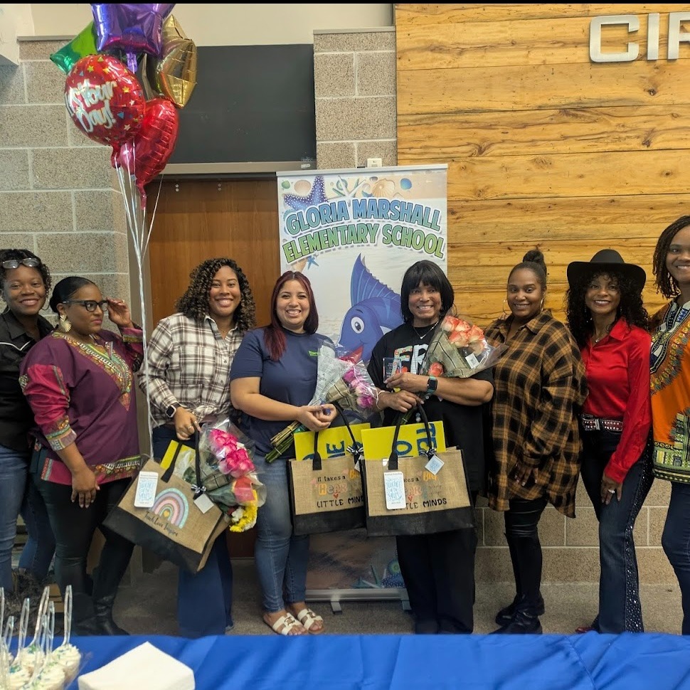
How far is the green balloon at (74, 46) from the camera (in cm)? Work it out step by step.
Edges: (52, 62), (95, 28)
Physical span ~ 22.0 cm
Span in the image = sqrt((95 - 52)**2 + (62 - 28)**2) = 55 px
Focal length ~ 580 px
Depth = focal length * physical span / span in the image = 580 * 22.0 / 55 = 232.0 cm
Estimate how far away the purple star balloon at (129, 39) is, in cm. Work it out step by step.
Edges: (90, 6), (174, 6)
Physical span ~ 32.6 cm
Span in the image = 174 - 90 = 84 px
Depth = focal length * physical span / span in the image = 580 * 32.6 / 84 = 225.1 cm
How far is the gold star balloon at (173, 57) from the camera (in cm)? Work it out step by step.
Edges: (173, 15), (173, 104)
Physical span ~ 37.0 cm
Span in the image = 104 - 15 = 89 px
Depth = focal length * physical span / span in the image = 580 * 37.0 / 89 = 241.1 cm
